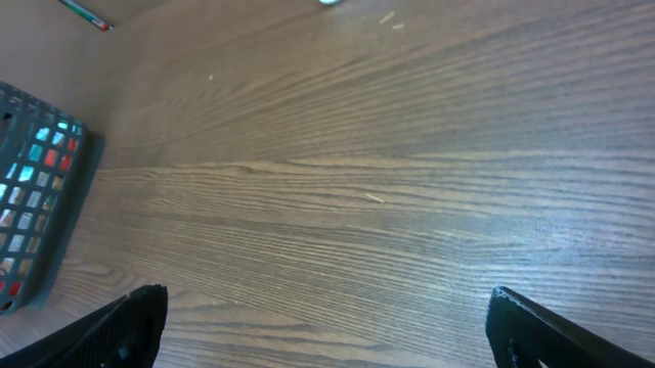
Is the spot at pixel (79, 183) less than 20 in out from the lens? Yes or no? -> No
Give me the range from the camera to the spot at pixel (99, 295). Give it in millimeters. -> About 492 mm
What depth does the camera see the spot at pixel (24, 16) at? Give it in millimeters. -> About 808 mm
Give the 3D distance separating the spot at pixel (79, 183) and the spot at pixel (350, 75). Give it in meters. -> About 0.549 m
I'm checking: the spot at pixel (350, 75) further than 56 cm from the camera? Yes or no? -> No
